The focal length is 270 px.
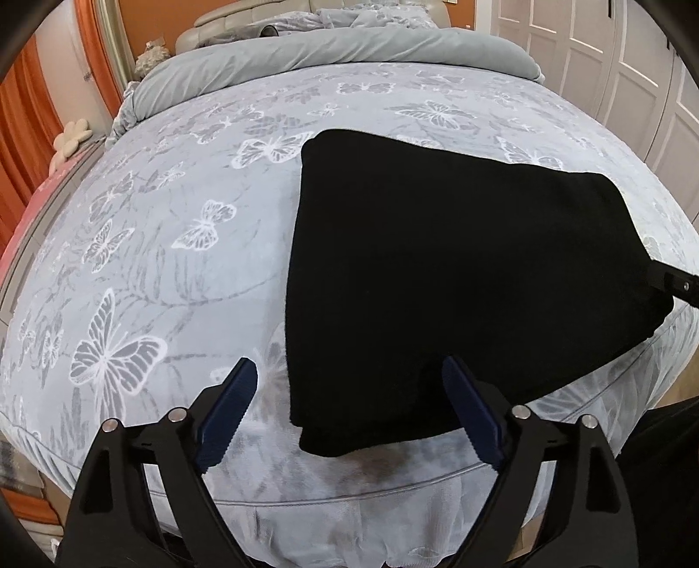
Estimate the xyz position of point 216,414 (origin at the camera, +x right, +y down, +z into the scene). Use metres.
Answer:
(-0.042, 0.042, 0.073)

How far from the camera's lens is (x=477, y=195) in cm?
16.7

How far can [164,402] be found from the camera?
0.145 m

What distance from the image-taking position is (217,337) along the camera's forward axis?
0.568 feet

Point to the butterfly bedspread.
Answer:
(153, 262)

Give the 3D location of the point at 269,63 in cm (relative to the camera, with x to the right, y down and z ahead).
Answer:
(-26.2, -74.2, 65.3)

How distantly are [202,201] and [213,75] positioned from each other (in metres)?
0.801

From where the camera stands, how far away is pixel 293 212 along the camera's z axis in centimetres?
23.8

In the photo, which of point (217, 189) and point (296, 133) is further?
point (296, 133)

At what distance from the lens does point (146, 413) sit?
0.455 feet

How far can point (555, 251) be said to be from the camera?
0.141 meters

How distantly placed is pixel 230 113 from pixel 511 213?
56.6cm

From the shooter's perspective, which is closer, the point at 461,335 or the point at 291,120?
the point at 461,335

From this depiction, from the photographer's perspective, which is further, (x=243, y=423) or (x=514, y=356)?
(x=243, y=423)

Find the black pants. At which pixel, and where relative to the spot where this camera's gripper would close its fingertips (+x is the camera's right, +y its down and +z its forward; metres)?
(459, 271), offset (0.061, -0.042, 0.007)

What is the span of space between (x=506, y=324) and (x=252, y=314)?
0.529ft

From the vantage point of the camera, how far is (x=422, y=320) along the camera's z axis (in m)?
0.125

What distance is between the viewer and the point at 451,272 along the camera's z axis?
0.451 feet

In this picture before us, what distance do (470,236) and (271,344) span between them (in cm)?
14.2
